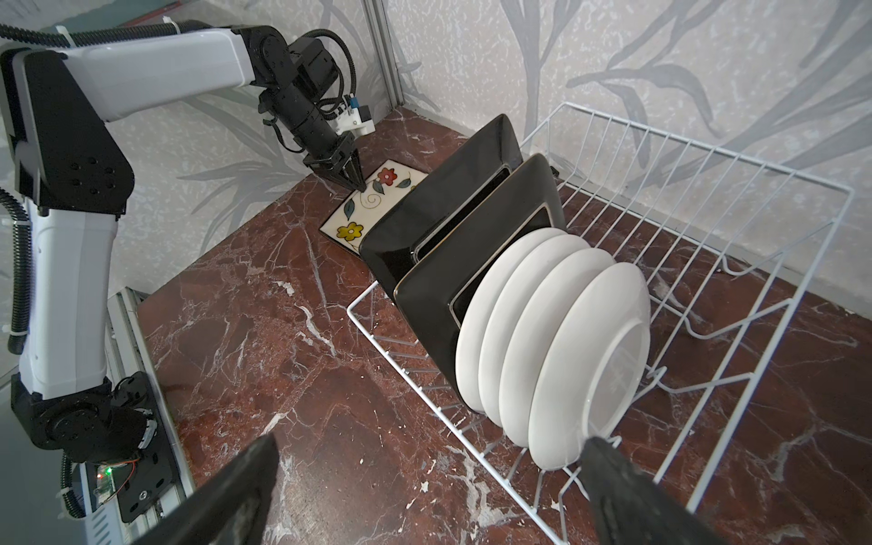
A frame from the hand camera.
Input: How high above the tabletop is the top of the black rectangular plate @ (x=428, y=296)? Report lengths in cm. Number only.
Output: 21.3
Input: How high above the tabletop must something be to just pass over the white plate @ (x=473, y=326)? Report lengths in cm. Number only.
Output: 18.8
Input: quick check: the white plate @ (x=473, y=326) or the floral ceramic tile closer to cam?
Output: white plate
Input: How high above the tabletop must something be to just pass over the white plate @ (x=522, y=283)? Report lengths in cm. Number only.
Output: 18.4
